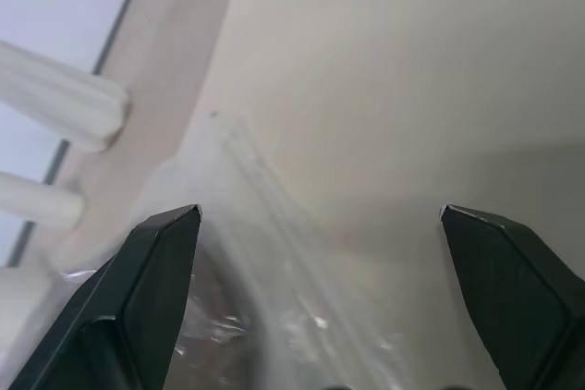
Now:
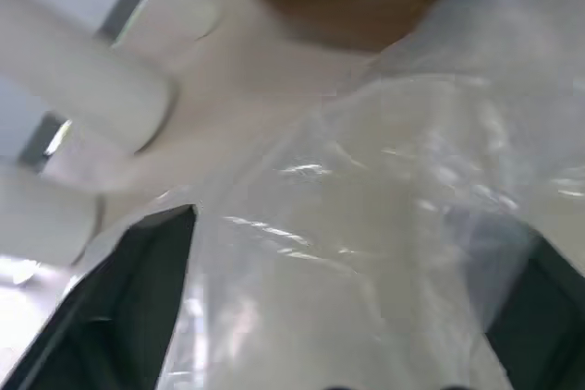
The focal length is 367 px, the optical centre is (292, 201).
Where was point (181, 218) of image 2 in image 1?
on the gripper
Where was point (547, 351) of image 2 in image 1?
on the gripper
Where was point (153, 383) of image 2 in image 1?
on the gripper
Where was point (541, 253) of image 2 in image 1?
on the gripper
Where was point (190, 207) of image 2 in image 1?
on the gripper
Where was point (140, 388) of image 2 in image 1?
on the gripper
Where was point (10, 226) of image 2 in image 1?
out of view
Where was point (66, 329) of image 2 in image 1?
on the gripper
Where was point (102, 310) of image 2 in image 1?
on the gripper
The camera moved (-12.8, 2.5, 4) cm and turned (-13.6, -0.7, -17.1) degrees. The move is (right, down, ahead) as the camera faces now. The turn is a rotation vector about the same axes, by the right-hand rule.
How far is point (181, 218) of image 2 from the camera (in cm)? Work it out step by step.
Same point in image 1: it moves with the camera, so can't triangulate
Estimated depth ≈ 9.1 cm
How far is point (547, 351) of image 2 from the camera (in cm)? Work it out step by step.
Same point in image 1: it moves with the camera, so can't triangulate
Estimated depth ≈ 7.0 cm
